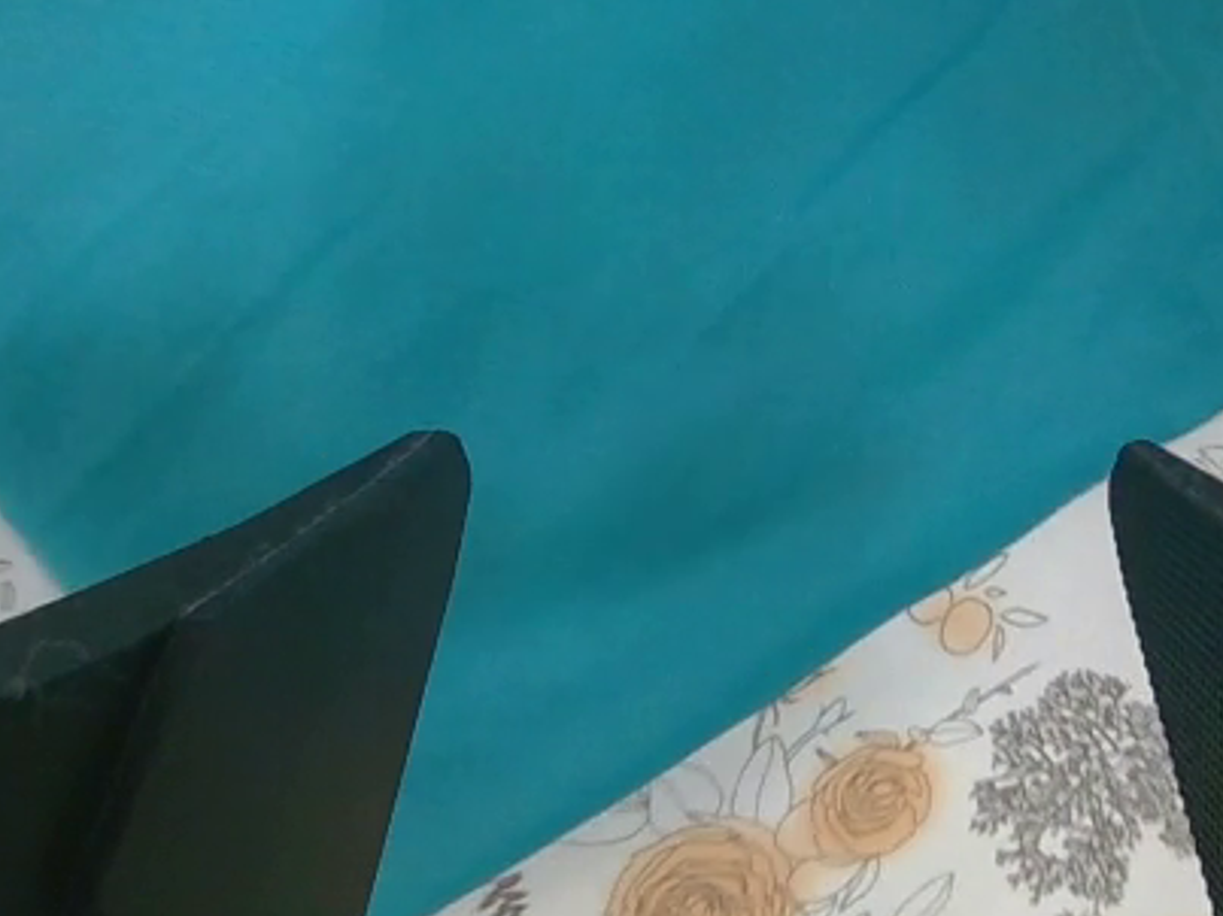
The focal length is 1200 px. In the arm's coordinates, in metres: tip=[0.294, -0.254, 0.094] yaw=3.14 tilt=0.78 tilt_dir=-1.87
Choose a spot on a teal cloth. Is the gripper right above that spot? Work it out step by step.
Teal cloth: at (626, 37)
Spot straight below the gripper: (683, 373)
Offset right in the image ~ -0.009 m
Offset up in the image ~ 0.058 m
Image right, in the arm's axes = (cos(yaw), sin(yaw)) = (cos(3.14), sin(3.14)) = (-1.000, 0.002)
Image up, in the arm's axes = (-sin(yaw), cos(yaw)) = (-0.002, -1.000)
Move = offset right * image right + offset up * image up = -0.009 * (-1.000, 0.002) + 0.058 * (-0.002, -1.000) = (0.009, -0.058) m
Goal = tip + move = (0.294, -0.254) + (0.009, -0.058) = (0.303, -0.312) m
Length of the move = sqrt(0.009**2 + (-0.058)**2) = 0.059 m
Lined up (within 0.02 m)? 0.059 >= 0.02, so no
